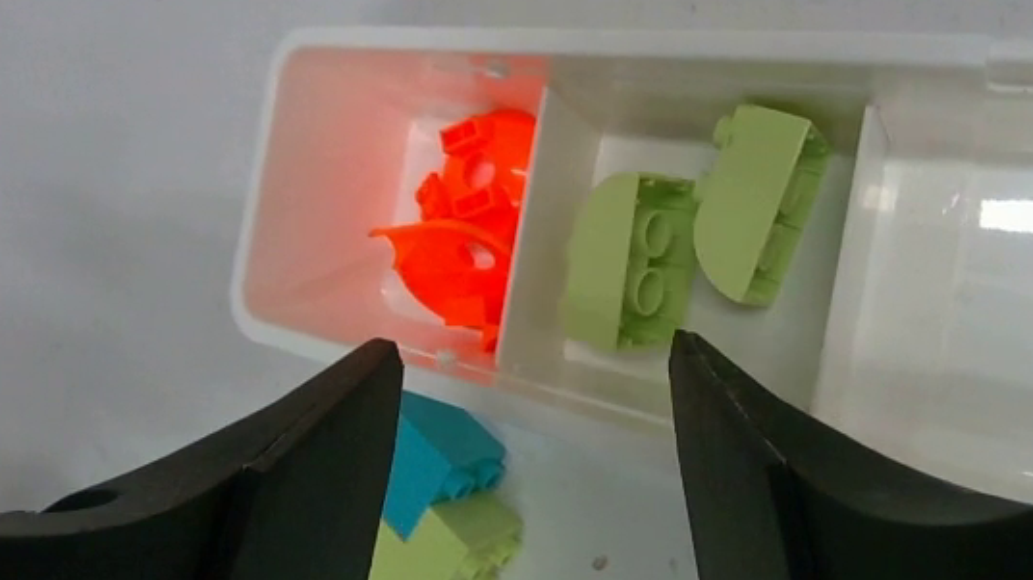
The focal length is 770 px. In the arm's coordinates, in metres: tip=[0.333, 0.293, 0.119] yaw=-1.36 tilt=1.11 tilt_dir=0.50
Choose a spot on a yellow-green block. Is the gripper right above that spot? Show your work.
Yellow-green block: pixel (426, 575)
Spot straight below the gripper: (696, 359)
Gap right in the image ≈ -0.080 m
Gap up in the image ≈ -0.065 m
Image right, in the arm's axes = (cos(yaw), sin(yaw)) = (cos(-1.36), sin(-1.36)) = (0.209, -0.978)
Image up, in the arm's axes = (-sin(yaw), cos(yaw)) = (0.978, 0.209)
Move = gap right · image right + gap up · image up = -0.080 · (0.209, -0.978) + (-0.065) · (0.978, 0.209) = (-0.080, 0.065) m
Target = tip + move = (0.333, 0.293) + (-0.080, 0.065) = (0.253, 0.358) m
Length of the move = √((-0.080)² + 0.065²) = 0.103 m
Lined up (within 0.02 m)? 0.103 ≥ 0.02, so no
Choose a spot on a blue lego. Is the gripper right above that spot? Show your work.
Blue lego: pixel (448, 459)
Spot straight below the gripper: (696, 359)
Gap right in the image ≈ -0.072 m
Gap up in the image ≈ -0.030 m
Image right, in the arm's axes = (cos(yaw), sin(yaw)) = (cos(-1.36), sin(-1.36)) = (0.209, -0.978)
Image up, in the arm's axes = (-sin(yaw), cos(yaw)) = (0.978, 0.209)
Move = gap right · image right + gap up · image up = -0.072 · (0.209, -0.978) + (-0.030) · (0.978, 0.209) = (-0.044, 0.064) m
Target = tip + move = (0.333, 0.293) + (-0.044, 0.064) = (0.289, 0.357) m
Length of the move = √((-0.044)² + 0.064²) = 0.078 m
Lined up (within 0.02 m)? 0.078 ≥ 0.02, so no
